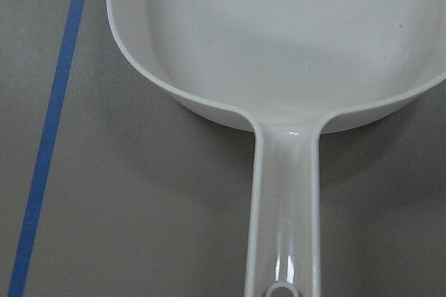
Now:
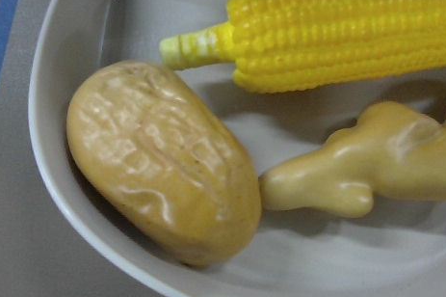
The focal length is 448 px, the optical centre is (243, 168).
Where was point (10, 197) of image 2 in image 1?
[82, 152]
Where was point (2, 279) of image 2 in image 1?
[78, 209]
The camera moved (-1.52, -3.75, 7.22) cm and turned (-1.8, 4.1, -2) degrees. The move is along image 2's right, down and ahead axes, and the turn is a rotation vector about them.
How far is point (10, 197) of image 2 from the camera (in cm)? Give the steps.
In image 1: (82, 152)
Lens distortion: small
Corrected for the turn = (82, 152) rotated by (1.8, -4.1, 2) degrees = (45, 131)
Shift in y = 131 - 197 = -66 px
Pixels from centre = 131 - 168 = -37 px
Depth = (focal length * move down - pixels from centre * move ahead) / shift = (448 * (-3.75) - (-37) * 7.22) / (-66) = (-1680 - (-267.14)) / (-66) = -1412.86 / (-66) = 21.4 cm
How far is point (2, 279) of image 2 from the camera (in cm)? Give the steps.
In image 1: (78, 209)
Lens distortion: small
Corrected for the turn = (78, 209) rotated by (1.8, -4.1, 2) degrees = (40, 189)
Shift in y = 189 - 279 = -90 px
Pixels from centre = 189 - 168 = 21 px
Depth = (focal length * move down - pixels from centre * move ahead) / shift = (448 * (-3.75) - 21 * 7.22) / (-90) = (-1680 - 151.62) / (-90) = -1831.62 / (-90) = 20.4 cm
